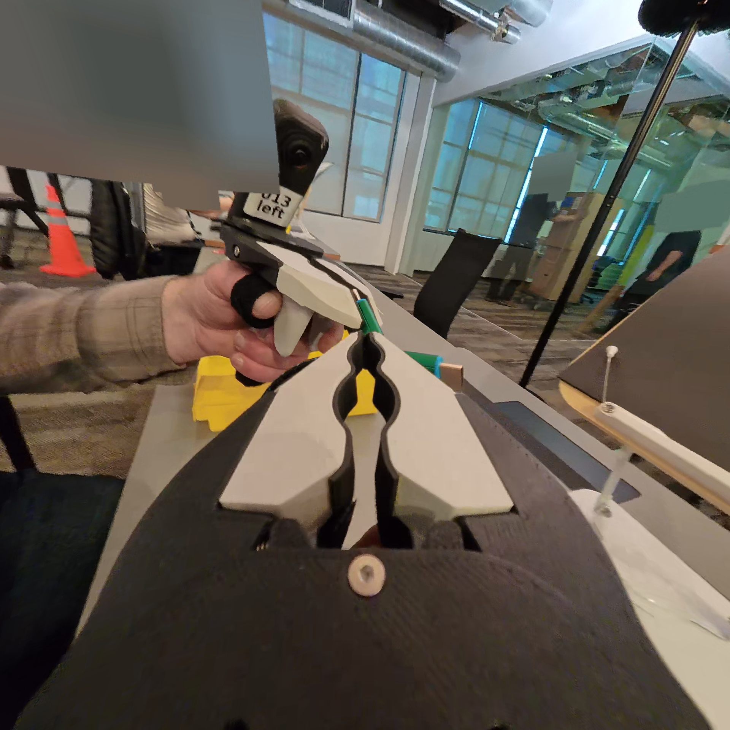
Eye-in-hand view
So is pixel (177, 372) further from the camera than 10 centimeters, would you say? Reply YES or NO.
YES
